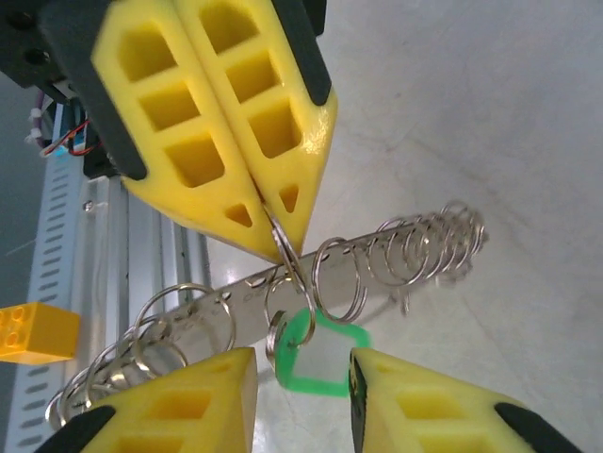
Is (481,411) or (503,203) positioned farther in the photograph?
(503,203)

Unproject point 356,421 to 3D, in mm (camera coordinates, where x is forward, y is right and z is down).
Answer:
(84, 14, 44)

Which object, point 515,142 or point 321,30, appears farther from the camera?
point 515,142

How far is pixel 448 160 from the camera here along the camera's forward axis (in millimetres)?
261

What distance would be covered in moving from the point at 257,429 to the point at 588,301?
200 mm

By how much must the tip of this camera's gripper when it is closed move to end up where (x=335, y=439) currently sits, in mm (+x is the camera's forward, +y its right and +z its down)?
(110, 20, 82)

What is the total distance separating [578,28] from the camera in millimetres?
284

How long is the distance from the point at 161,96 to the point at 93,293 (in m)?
0.25

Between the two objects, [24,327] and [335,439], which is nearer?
[335,439]

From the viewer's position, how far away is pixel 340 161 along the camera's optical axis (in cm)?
28.2

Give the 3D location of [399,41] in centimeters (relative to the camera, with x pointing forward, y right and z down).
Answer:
(32.2, 9.0, -16.3)

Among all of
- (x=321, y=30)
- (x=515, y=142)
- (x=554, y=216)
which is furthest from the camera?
(x=515, y=142)

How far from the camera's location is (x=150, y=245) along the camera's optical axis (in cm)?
29.0

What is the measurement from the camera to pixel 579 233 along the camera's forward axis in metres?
0.22

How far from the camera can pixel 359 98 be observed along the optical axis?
1.000ft

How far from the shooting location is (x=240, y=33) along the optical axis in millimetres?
83

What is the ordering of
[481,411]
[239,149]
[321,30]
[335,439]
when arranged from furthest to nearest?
[335,439] → [321,30] → [239,149] → [481,411]

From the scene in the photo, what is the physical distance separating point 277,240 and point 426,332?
165 millimetres

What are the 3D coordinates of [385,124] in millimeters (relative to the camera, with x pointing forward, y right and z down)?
(288, 69, -81)

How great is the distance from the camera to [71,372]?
25.7cm

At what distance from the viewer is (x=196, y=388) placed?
0.07 m

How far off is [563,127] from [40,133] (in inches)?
18.42

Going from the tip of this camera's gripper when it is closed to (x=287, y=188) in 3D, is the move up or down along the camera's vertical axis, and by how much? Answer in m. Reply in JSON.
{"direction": "up", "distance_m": 0.044}

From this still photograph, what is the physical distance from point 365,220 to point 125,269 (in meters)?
0.19

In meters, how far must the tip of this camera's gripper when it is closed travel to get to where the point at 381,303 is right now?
0.15

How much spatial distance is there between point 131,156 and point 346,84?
27.1 cm

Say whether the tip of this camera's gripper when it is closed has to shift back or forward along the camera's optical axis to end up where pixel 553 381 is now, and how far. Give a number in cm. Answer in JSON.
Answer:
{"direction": "forward", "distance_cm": 9.8}
